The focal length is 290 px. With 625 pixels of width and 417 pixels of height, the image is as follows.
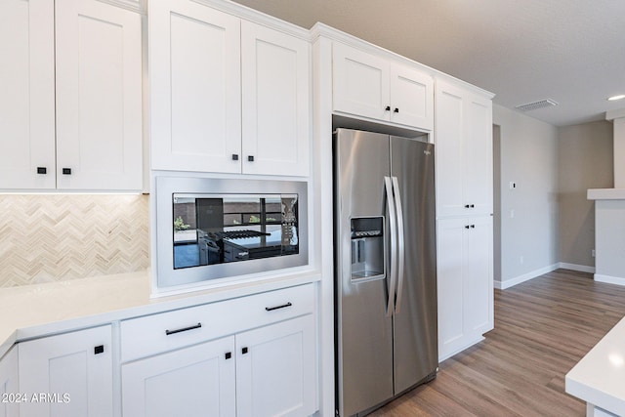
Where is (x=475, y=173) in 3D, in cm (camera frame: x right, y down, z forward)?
(149, -32, 265)

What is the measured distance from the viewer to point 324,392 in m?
1.73

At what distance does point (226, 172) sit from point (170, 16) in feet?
2.54

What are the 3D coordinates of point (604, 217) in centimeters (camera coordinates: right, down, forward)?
(480, 14, 476)

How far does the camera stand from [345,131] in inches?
68.6

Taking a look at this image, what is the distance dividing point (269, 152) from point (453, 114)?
172cm

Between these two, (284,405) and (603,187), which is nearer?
(284,405)

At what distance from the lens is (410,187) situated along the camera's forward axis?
6.65 feet

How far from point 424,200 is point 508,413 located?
1.50m

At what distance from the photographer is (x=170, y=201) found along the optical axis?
1.38 metres

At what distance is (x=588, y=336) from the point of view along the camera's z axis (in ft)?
9.60

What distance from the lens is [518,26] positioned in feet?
7.56

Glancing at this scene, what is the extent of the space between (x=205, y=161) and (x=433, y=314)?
6.36 ft

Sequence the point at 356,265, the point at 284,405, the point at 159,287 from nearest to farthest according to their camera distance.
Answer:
the point at 159,287
the point at 284,405
the point at 356,265

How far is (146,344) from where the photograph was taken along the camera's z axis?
127cm

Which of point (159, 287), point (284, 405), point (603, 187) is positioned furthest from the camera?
point (603, 187)

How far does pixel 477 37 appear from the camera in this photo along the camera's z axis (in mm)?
2451

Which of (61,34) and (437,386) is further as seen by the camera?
(437,386)

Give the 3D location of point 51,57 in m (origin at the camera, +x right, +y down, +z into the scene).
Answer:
(-1.21, -0.70, 1.34)

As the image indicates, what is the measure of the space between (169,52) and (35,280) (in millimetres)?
1442

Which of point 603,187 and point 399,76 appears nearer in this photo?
point 399,76

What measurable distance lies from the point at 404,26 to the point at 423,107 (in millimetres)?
666

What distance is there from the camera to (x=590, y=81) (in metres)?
3.43
